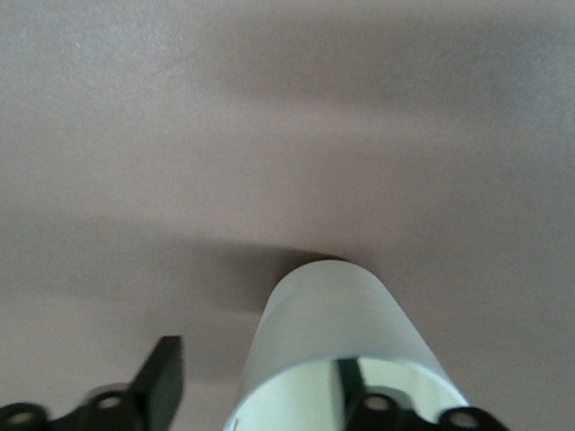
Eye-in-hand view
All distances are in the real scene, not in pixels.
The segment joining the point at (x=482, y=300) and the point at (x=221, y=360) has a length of 13 centimetres.
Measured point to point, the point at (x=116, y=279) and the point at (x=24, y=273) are 4 centimetres apart.
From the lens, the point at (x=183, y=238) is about 21 centimetres away.
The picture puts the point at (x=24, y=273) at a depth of 21 centimetres.
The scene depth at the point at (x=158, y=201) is 20 centimetres.
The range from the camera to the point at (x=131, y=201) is 20 centimetres.
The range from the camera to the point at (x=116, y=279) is 21 centimetres.
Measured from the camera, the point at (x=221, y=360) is 23 centimetres away.
